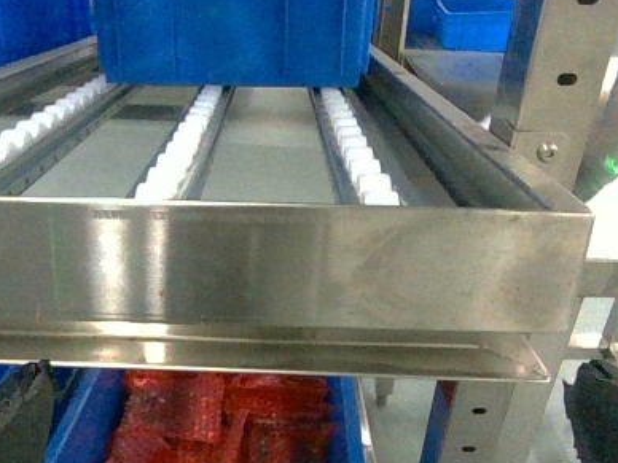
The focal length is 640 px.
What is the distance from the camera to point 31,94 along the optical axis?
2.436ft

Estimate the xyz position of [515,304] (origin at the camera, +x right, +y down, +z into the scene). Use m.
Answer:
(0.101, 0.036, 0.326)

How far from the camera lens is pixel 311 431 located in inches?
34.67

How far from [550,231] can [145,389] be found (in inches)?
27.99

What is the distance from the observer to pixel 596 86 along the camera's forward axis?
0.42m

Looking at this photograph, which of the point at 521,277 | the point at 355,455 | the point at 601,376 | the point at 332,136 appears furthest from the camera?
the point at 355,455

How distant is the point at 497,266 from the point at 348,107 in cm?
38.1

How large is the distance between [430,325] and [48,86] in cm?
65.0

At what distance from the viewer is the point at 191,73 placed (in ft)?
2.53

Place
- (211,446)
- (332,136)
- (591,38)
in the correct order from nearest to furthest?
(591,38) < (332,136) < (211,446)

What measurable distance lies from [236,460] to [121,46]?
529 millimetres

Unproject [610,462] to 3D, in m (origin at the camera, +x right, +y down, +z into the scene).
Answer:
(0.042, 0.033, 0.094)

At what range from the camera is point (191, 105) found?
27.77 inches

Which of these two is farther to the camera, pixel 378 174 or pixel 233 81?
pixel 233 81

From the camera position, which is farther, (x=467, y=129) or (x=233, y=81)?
(x=233, y=81)

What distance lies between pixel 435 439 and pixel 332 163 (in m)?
0.28

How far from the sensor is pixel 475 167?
16.95 inches

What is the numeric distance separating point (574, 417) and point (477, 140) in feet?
1.17

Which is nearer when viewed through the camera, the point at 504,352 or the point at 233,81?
the point at 504,352

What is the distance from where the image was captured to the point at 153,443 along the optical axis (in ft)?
2.59

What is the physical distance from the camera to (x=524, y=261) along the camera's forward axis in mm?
319

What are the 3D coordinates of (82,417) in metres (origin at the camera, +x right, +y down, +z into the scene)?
(-0.272, 0.224, 0.742)

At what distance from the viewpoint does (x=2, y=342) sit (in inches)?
13.10
